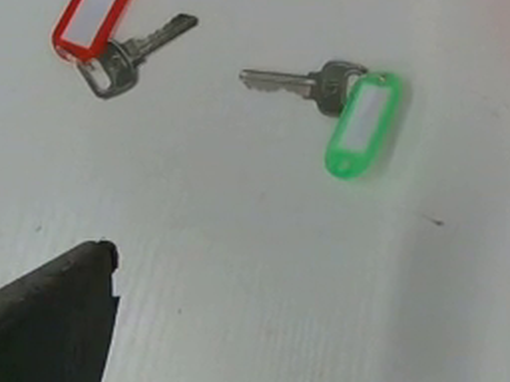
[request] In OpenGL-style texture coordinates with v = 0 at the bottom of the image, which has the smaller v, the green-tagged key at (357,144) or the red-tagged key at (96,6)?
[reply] The green-tagged key.
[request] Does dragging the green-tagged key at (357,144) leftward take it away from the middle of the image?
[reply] No.
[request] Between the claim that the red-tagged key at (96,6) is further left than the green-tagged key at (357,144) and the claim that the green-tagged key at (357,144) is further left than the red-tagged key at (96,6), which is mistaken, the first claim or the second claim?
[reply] The second claim.
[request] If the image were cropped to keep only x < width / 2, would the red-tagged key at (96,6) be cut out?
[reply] No.
